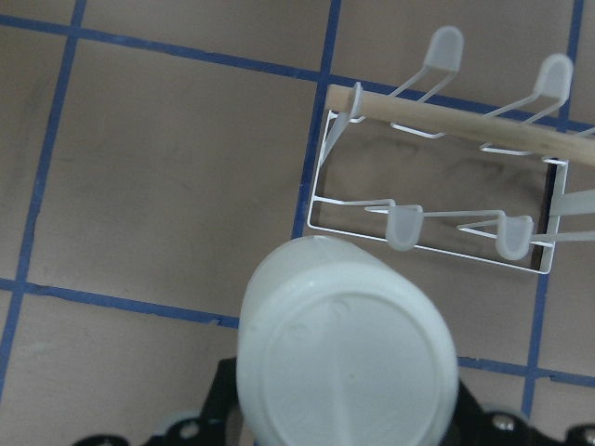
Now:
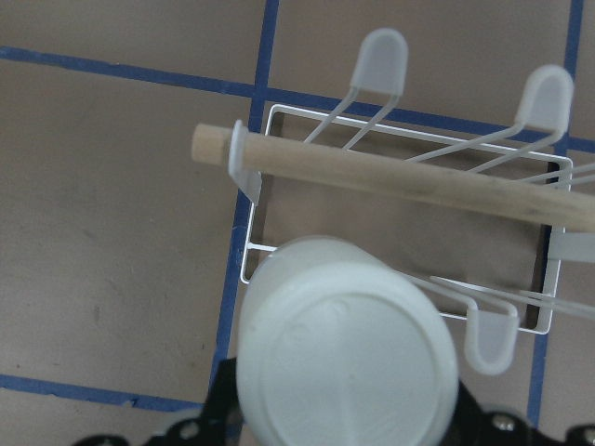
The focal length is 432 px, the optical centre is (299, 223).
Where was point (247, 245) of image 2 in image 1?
[313, 198]
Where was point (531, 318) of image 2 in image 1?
[535, 261]
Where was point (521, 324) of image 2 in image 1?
[527, 264]
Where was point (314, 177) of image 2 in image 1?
[405, 120]
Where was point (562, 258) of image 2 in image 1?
[562, 214]
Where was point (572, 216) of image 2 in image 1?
[570, 149]
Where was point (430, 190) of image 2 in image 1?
[480, 130]
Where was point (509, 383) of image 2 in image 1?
[517, 314]
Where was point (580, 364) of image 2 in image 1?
[575, 301]
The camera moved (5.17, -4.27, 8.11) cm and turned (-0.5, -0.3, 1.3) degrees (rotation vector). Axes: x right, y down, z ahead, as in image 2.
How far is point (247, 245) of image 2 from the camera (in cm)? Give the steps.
Same point in image 1: (313, 198)
Lens distortion: small
Corrected for the turn = (313, 198) rotated by (0.5, 0.3, -1.3) degrees = (315, 194)
Disparity in x = 315 - 247 = 68 px
Pixels from centre = 315 - 299 = 16 px
Depth = (focal length * move right - pixels from centre * move ahead) / disparity = (432 * 5.17 - 16 * 8.11) / 68 = (2233.44 - 129.76) / 68 = 2103.68 / 68 = 30.9 cm
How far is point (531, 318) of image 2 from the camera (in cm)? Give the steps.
Same point in image 1: (535, 261)
Lens distortion: small
Corrected for the turn = (535, 261) rotated by (0.5, 0.3, -1.3) degrees = (539, 252)
Disparity in y = 252 - 318 = -66 px
Pixels from centre = 252 - 223 = 29 px
Depth = (focal length * move down - pixels from centre * move ahead) / disparity = (432 * (-4.27) - 29 * 8.11) / (-66) = (-1844.64 - 235.19) / (-66) = -2079.83 / (-66) = 31.5 cm
